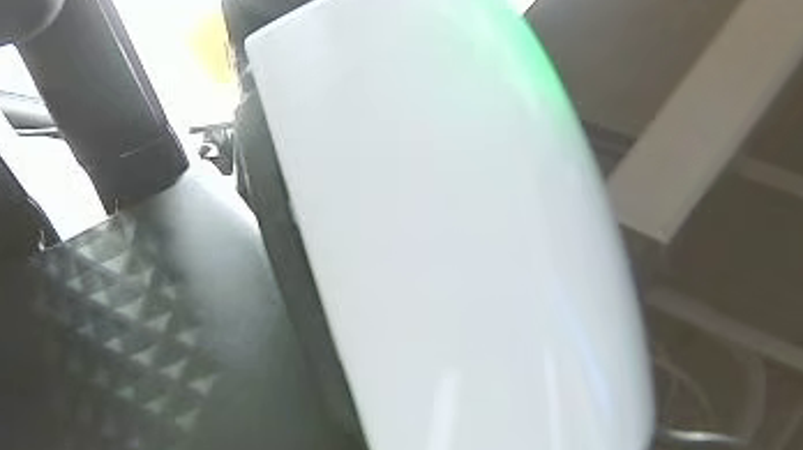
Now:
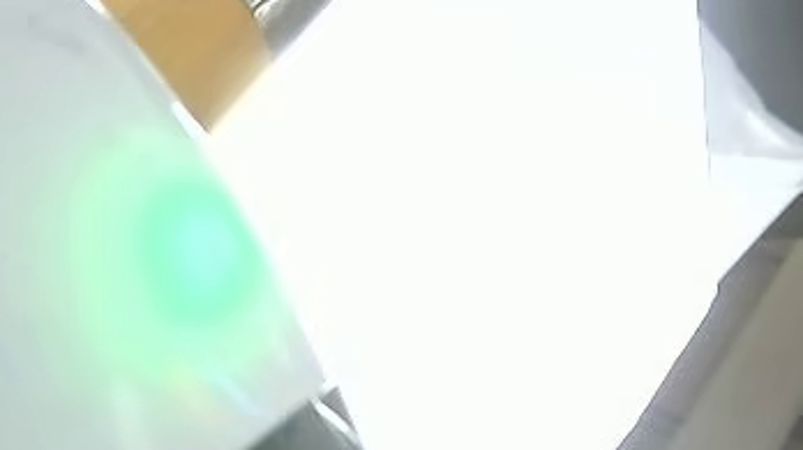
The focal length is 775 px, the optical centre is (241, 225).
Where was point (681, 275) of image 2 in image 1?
out of view
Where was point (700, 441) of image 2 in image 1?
[650, 160]
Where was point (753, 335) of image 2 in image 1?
[714, 53]
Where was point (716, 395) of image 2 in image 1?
[671, 114]
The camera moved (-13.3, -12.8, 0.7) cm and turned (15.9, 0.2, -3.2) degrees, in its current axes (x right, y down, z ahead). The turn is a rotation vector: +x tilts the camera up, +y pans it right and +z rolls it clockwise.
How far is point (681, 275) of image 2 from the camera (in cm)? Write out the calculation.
Match in image 1: out of view, so can't triangulate
Depth by eye: about 66.3 cm
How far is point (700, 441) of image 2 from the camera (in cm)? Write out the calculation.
Match in image 1: (650, 160)
Lens distortion: too large to triangulate
Depth by eye: about 201.3 cm
